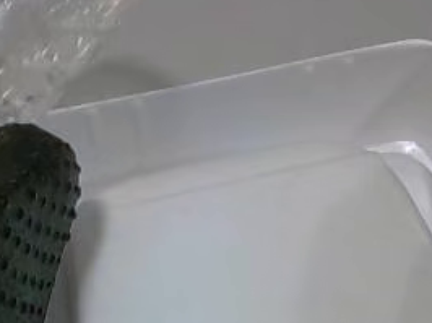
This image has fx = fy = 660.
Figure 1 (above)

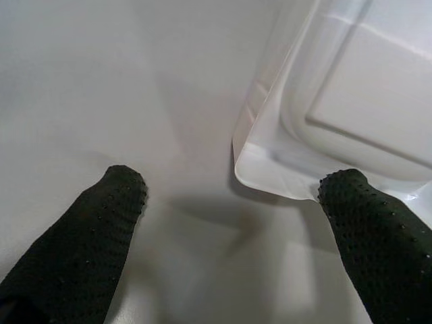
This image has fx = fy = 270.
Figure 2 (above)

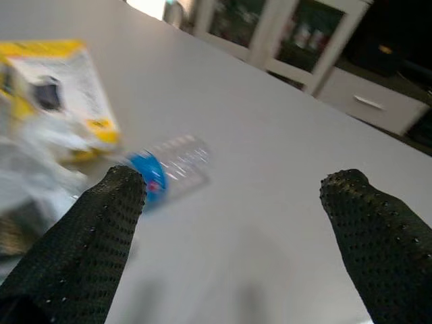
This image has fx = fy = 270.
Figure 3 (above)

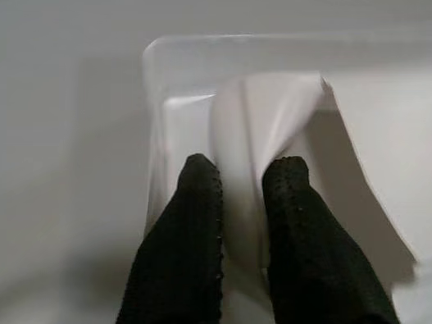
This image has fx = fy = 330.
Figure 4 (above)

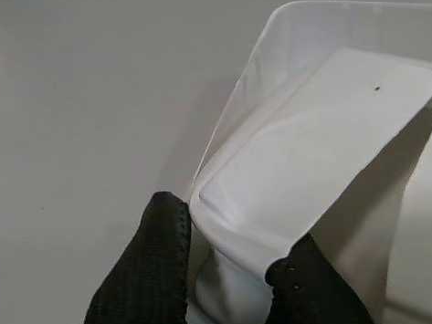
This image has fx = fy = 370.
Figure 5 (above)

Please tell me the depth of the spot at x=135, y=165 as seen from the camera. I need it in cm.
13.9cm
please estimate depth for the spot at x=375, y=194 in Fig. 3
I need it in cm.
7.9cm
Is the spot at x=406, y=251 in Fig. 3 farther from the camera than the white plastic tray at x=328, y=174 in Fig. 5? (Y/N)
N
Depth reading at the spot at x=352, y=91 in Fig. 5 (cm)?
10.3cm
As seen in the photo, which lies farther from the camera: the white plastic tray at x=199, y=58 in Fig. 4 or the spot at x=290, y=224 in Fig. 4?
the white plastic tray at x=199, y=58 in Fig. 4
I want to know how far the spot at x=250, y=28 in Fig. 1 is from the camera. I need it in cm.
18.7cm
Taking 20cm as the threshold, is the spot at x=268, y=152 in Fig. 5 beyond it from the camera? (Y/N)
N
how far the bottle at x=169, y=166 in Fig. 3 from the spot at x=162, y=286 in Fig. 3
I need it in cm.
10.0cm
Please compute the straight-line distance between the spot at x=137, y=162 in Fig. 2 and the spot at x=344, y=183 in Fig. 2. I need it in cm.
7.2cm
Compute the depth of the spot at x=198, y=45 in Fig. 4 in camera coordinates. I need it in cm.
13.5cm
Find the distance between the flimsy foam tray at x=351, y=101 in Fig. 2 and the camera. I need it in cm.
7.8cm
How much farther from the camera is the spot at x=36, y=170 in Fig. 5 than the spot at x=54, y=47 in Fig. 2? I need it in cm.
4.3cm
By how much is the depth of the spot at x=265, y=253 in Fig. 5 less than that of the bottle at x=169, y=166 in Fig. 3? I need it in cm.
17.8cm
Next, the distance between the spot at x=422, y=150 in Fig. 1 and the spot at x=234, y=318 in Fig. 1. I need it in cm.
6.4cm
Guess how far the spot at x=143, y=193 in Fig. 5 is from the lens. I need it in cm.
12.8cm
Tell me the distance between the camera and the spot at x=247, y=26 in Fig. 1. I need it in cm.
18.8cm
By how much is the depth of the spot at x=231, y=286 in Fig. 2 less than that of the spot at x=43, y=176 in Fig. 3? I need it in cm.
11.6cm
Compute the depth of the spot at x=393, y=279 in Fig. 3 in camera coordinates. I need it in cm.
6.4cm
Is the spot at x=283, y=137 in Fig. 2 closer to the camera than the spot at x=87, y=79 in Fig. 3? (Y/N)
Y
